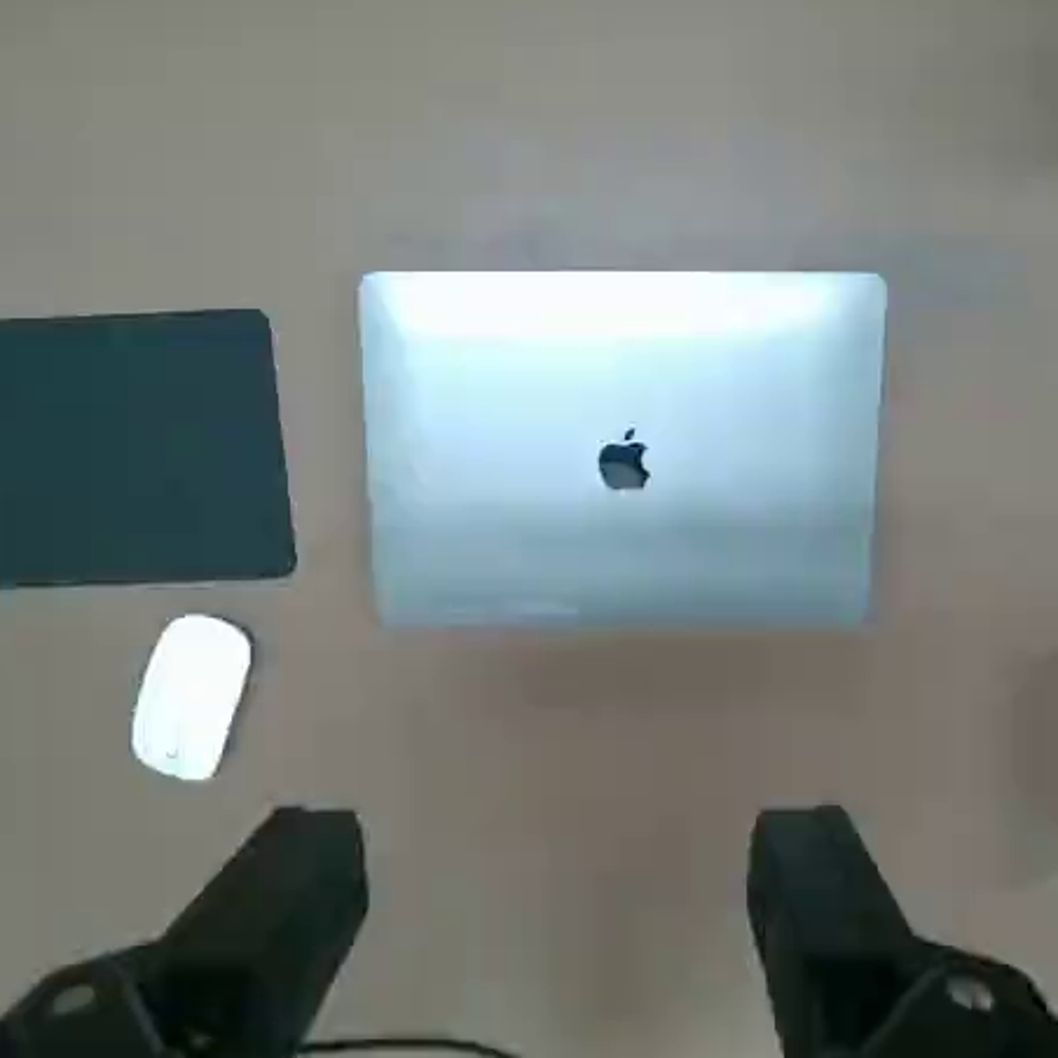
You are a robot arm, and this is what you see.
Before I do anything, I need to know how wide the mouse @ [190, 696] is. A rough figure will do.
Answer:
0.06 m
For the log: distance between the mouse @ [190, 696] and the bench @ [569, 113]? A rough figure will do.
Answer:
0.42 m
